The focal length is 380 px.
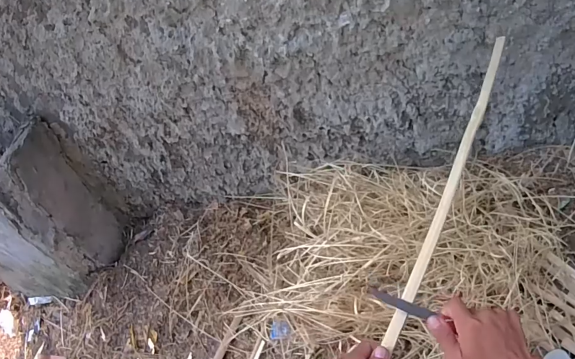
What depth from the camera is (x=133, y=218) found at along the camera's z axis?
1.328 meters

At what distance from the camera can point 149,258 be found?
118.2cm

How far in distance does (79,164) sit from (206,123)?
469 mm

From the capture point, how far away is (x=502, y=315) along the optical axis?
1.161 ft

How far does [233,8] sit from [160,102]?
33.0 centimetres

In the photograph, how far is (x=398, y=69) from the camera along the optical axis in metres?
0.892

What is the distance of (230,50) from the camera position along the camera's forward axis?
86.0cm

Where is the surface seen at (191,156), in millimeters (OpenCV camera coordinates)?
(-289, -71, 1123)

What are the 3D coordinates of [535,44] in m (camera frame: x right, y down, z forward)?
(0.604, -0.359, 0.769)

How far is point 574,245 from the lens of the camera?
0.821m

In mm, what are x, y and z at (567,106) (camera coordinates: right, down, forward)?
(818, -238, 902)

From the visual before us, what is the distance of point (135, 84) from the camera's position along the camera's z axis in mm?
936

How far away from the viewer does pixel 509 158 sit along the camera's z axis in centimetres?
101.1

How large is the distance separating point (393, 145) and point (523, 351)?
2.552ft

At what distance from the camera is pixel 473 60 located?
2.726 ft
